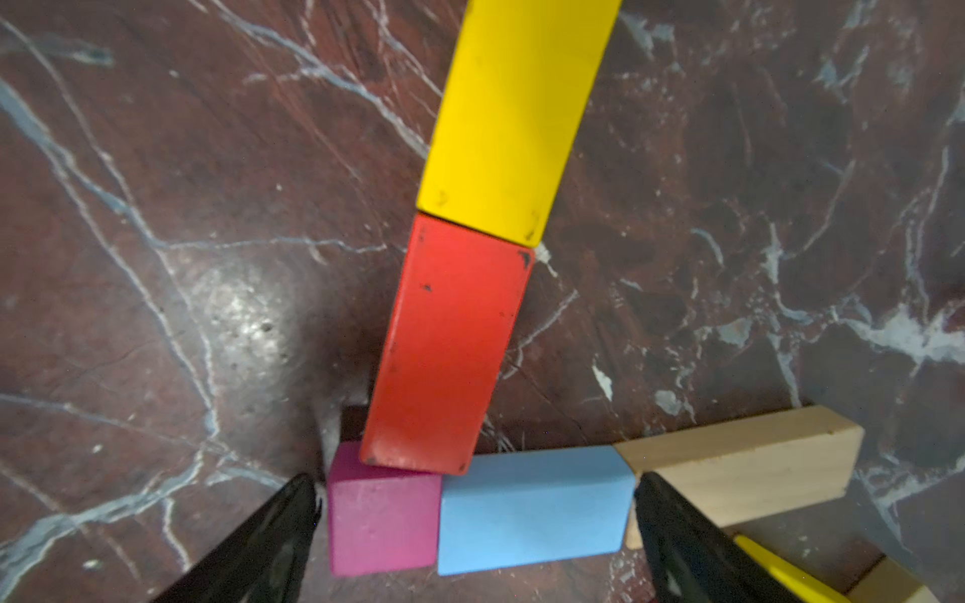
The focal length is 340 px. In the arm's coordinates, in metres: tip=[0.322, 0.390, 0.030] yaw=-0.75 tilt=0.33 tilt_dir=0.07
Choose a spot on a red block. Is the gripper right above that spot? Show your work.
Red block: pixel (449, 344)
Spot straight below the gripper: (476, 488)
Error right in the image ≈ -0.008 m
Error up in the image ≈ 0.042 m
Image right, in the arm's axes = (cos(yaw), sin(yaw)) = (cos(-0.75), sin(-0.75)) = (0.732, -0.682)
Image up, in the arm's axes = (-sin(yaw), cos(yaw)) = (0.682, 0.732)
Move = error right × image right + error up × image up = -0.008 × (0.732, -0.682) + 0.042 × (0.682, 0.732) = (0.023, 0.036) m
New position = tip + move = (0.322, 0.390) + (0.023, 0.036) = (0.345, 0.426) m
Distance to move = √(0.023² + 0.036²) = 0.043 m
Lined up (within 0.02 m)? 0.043 ≥ 0.02, so no
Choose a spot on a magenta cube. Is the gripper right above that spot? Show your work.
Magenta cube: pixel (381, 516)
Spot straight below the gripper: (476, 488)
Error right in the image ≈ -0.026 m
Error up in the image ≈ -0.004 m
Image right, in the arm's axes = (cos(yaw), sin(yaw)) = (cos(-0.75), sin(-0.75)) = (0.732, -0.682)
Image up, in the arm's axes = (-sin(yaw), cos(yaw)) = (0.682, 0.732)
Move = error right × image right + error up × image up = -0.026 × (0.732, -0.682) + (-0.004) × (0.682, 0.732) = (-0.022, 0.015) m
New position = tip + move = (0.322, 0.390) + (-0.022, 0.015) = (0.300, 0.405) m
Distance to move = √((-0.022)² + 0.015²) = 0.027 m
Lined up (within 0.02 m)? 0.027 ≥ 0.02, so no
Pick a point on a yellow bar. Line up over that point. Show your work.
Yellow bar: pixel (511, 114)
Spot straight below the gripper: (476, 488)
Error right in the image ≈ 0.005 m
Error up in the image ≈ 0.090 m
Image right, in the arm's axes = (cos(yaw), sin(yaw)) = (cos(-0.75), sin(-0.75)) = (0.732, -0.682)
Image up, in the arm's axes = (-sin(yaw), cos(yaw)) = (0.682, 0.732)
Move = error right × image right + error up × image up = 0.005 × (0.732, -0.682) + 0.090 × (0.682, 0.732) = (0.065, 0.062) m
New position = tip + move = (0.322, 0.390) + (0.065, 0.062) = (0.387, 0.452) m
Distance to move = √(0.065² + 0.062²) = 0.090 m
Lined up already (within 0.02 m)? 0.090 ≥ 0.02, so no
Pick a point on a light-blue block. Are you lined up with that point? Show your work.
Light-blue block: pixel (533, 511)
Spot straight below the gripper: (476, 488)
Error right in the image ≈ 0.017 m
Error up in the image ≈ -0.010 m
Image right, in the arm's axes = (cos(yaw), sin(yaw)) = (cos(-0.75), sin(-0.75)) = (0.732, -0.682)
Image up, in the arm's axes = (-sin(yaw), cos(yaw)) = (0.682, 0.732)
Move = error right × image right + error up × image up = 0.017 × (0.732, -0.682) + (-0.010) × (0.682, 0.732) = (0.006, -0.019) m
New position = tip + move = (0.322, 0.390) + (0.006, -0.019) = (0.328, 0.371) m
Distance to move = √(0.006² + (-0.019)²) = 0.01992 m
Lined up (within 0.02 m)? 0.01992 < 0.02, so yes
